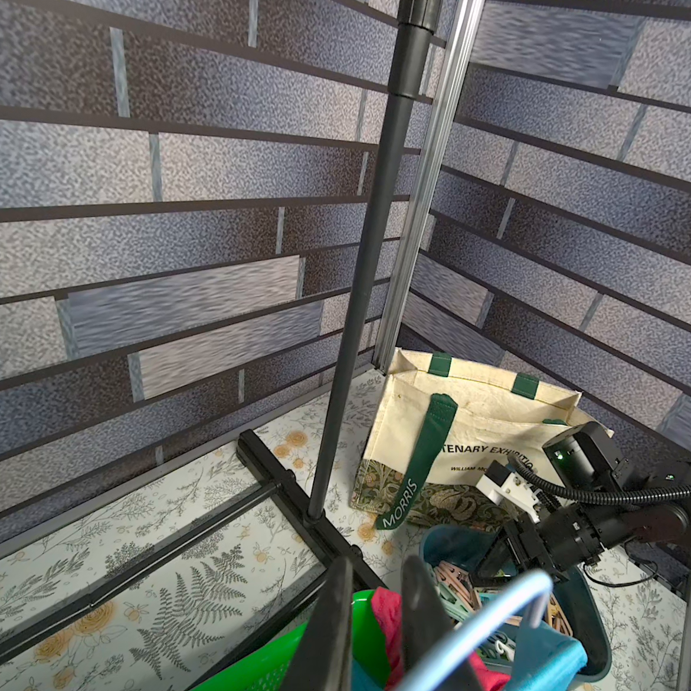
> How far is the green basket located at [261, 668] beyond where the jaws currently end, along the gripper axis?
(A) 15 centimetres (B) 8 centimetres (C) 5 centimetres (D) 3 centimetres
(A)
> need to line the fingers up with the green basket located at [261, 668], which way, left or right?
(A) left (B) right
(A)
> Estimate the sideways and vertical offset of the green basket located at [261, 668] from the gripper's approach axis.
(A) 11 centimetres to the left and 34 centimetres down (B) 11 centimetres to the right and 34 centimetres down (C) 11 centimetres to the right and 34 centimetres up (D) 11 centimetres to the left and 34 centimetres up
(A)
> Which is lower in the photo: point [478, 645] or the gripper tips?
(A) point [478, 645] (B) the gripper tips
(A)
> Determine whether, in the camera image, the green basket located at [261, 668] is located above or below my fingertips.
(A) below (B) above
(A)
